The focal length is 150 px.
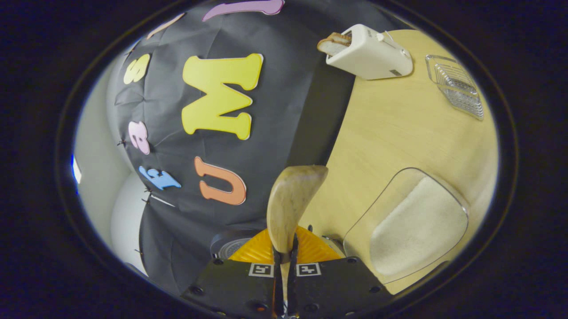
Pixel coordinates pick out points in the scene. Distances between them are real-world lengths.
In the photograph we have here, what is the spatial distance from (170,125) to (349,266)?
727mm

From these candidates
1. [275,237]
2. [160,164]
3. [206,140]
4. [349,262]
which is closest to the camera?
[349,262]

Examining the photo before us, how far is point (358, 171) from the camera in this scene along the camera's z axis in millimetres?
420

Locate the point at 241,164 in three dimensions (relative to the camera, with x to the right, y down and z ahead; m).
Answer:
(-0.170, -0.043, 0.617)

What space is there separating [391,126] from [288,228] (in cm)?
39.6

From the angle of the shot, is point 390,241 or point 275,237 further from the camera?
point 390,241

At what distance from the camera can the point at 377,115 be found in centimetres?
33.6

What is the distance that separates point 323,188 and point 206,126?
1.925 feet

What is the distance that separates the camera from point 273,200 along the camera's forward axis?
87 millimetres

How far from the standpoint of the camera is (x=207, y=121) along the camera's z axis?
47.2cm

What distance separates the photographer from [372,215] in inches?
12.62

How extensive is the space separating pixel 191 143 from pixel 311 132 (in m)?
0.51

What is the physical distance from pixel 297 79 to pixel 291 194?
0.46m

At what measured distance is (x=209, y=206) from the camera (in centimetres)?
81.1

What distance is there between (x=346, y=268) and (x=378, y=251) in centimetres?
32.4

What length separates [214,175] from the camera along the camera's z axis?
66.3cm

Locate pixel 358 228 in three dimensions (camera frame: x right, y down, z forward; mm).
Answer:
(233, 189, 364)

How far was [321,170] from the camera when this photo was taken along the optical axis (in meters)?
0.09

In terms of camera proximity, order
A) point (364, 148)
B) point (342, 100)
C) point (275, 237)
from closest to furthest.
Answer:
point (275, 237)
point (364, 148)
point (342, 100)

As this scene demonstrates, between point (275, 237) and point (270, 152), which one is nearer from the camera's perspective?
point (275, 237)

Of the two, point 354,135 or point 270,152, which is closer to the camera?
point 354,135

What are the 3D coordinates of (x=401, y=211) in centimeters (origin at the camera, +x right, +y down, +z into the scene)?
(26.9, 9.7, 22.8)

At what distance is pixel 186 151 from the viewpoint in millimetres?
577
